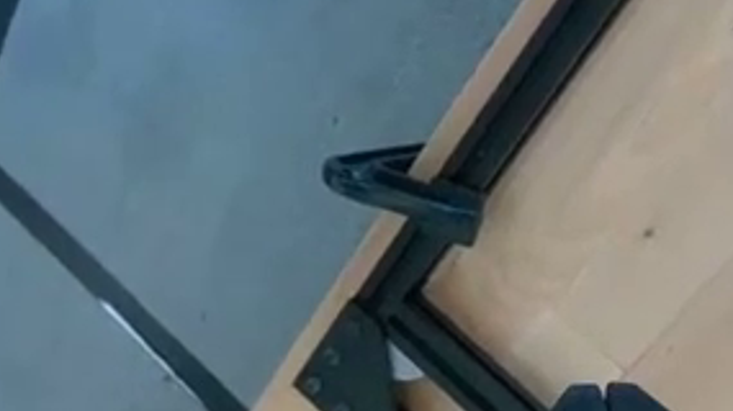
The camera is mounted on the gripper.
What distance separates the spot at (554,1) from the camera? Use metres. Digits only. 0.34
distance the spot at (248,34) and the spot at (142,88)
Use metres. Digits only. 0.27
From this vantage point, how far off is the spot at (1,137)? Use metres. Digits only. 1.87
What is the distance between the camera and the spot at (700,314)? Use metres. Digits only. 0.34
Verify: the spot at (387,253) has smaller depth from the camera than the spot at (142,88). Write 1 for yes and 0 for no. 1
